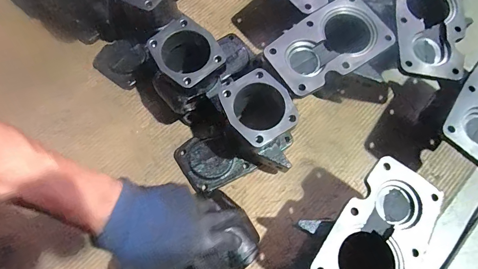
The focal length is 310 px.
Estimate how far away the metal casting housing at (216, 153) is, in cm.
49.3
